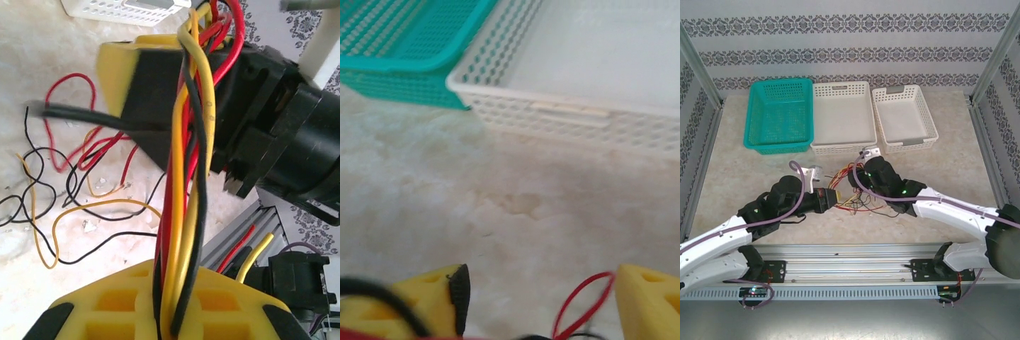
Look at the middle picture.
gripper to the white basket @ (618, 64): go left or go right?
Right, no doubt.
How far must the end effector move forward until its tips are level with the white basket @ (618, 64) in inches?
Estimated 12.0 in.
